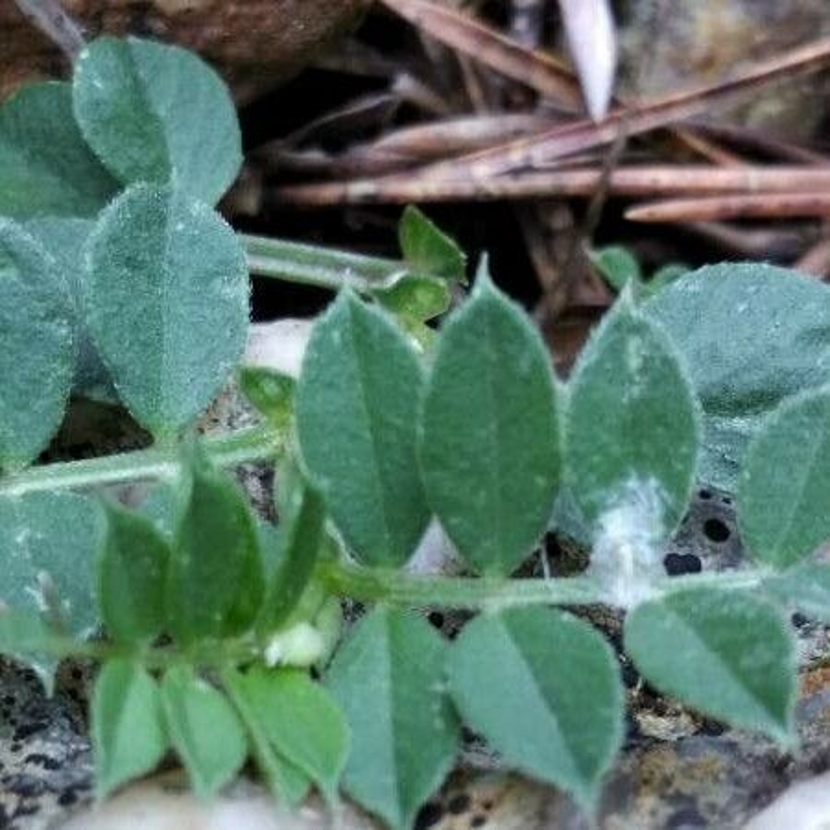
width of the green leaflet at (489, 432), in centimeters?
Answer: 0.5 centimeters
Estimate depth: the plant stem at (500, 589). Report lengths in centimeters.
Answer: 9.2 centimeters
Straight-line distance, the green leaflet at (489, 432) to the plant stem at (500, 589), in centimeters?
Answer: 0.6 centimeters
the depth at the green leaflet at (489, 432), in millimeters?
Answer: 90 millimeters
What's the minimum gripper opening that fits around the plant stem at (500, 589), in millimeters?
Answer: 1 millimeter
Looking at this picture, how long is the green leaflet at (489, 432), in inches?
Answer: 0.4 inches
